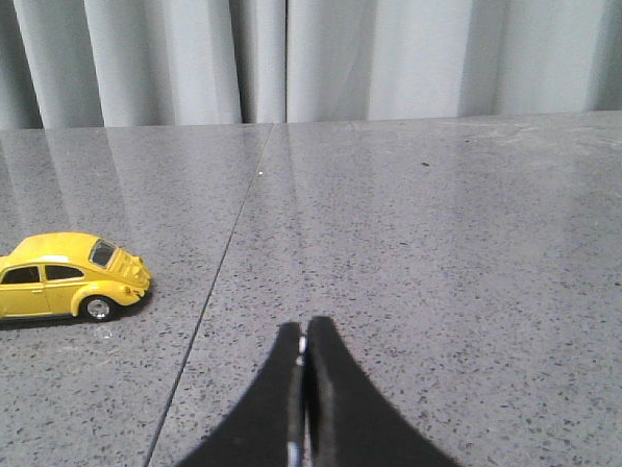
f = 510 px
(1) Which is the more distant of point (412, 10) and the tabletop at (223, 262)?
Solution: It would be point (412, 10).
